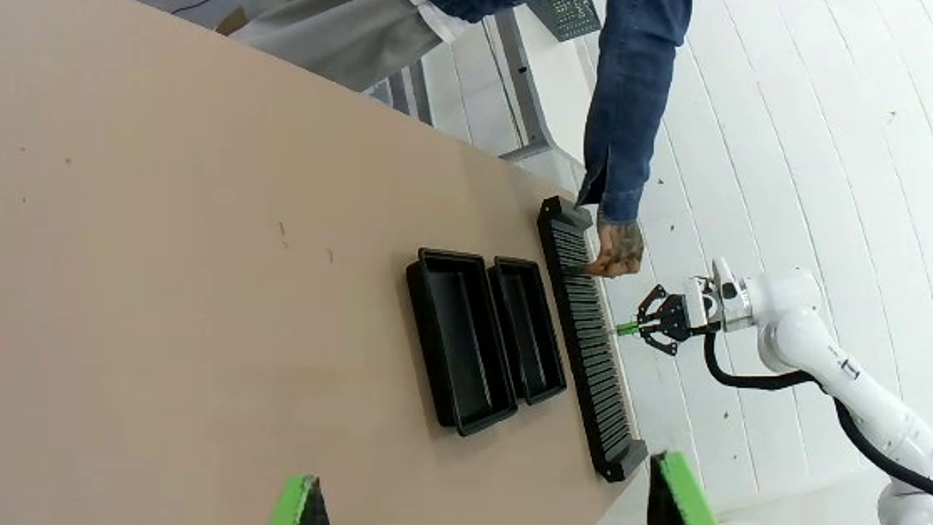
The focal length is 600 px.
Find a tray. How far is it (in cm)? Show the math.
Position in the image: (463, 387)
Opposite edges: (441, 252), (480, 428)
Size in the image = √((480 - 441)² + (428 - 252)²) = 180 px
Physical size ≈ 18.7 cm
Distance = focal length × physical size / size in the image = 600 × 18.7 / 180 = 62.3 cm
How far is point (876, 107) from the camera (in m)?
1.735
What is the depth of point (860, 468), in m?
1.732
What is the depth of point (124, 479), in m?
0.280
